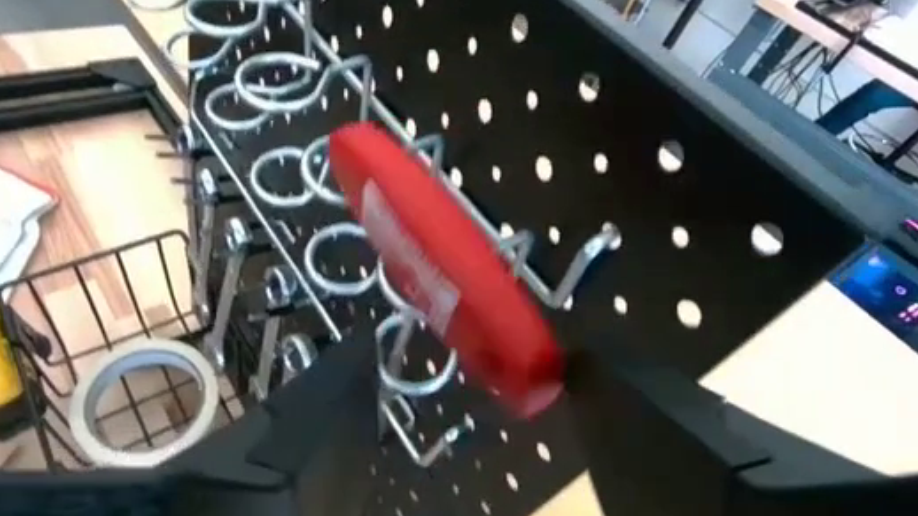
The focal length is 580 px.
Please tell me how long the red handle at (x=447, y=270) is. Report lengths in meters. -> That's around 0.072 m.
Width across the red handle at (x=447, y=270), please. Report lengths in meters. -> 0.021 m wide.
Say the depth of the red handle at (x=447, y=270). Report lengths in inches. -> Close to 4.3 in.
